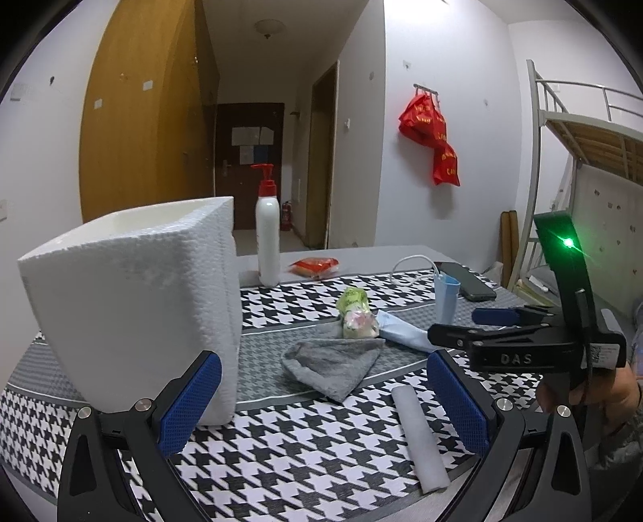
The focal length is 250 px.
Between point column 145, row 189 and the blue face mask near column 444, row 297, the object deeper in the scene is point column 145, row 189.
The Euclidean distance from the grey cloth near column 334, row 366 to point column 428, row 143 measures 150.8cm.
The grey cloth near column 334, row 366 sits 23.1cm from the camera.
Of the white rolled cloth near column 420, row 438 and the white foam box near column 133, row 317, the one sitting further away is the white rolled cloth.
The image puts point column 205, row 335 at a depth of 13.3cm.
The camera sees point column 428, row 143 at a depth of 124.8cm.
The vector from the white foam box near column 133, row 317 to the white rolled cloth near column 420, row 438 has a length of 22.0cm.
